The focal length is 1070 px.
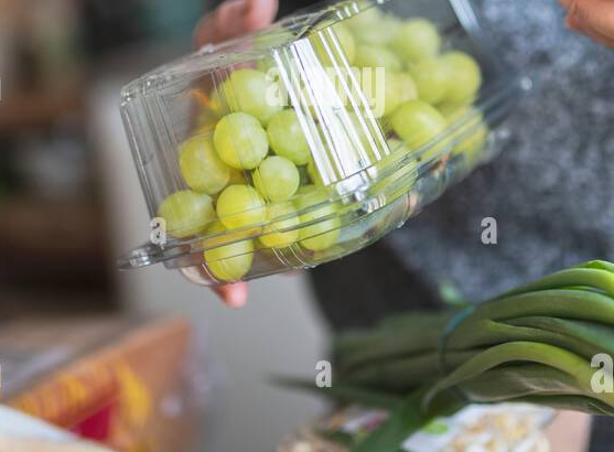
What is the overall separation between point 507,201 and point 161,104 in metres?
0.35

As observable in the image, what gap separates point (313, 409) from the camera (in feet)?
3.55

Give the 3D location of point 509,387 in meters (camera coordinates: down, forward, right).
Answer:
(0.07, 0.48, 0.09)

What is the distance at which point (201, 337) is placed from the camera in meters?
1.08

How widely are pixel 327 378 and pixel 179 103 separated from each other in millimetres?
268

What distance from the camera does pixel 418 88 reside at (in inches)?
21.5

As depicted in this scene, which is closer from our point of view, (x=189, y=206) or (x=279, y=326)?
(x=189, y=206)

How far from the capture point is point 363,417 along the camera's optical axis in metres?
0.66

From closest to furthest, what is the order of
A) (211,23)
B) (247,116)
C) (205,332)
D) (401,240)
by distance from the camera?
(247,116), (211,23), (401,240), (205,332)

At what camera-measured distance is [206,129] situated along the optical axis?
50 cm

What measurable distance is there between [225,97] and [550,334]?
0.60ft

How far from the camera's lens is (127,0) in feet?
8.56

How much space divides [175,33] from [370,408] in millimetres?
1992

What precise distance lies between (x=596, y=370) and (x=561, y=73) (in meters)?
0.39

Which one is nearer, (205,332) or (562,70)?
(562,70)

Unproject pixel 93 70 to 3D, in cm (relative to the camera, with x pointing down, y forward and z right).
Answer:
(-38, 255, -51)

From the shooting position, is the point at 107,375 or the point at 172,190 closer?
the point at 172,190

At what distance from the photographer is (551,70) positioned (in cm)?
75

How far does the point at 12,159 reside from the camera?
9.13 feet

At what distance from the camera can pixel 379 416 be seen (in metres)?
0.66

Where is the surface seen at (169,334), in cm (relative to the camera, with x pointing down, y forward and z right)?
(10, 95, -12)

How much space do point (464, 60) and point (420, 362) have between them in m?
0.17

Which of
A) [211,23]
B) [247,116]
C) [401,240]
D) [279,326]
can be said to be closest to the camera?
[247,116]
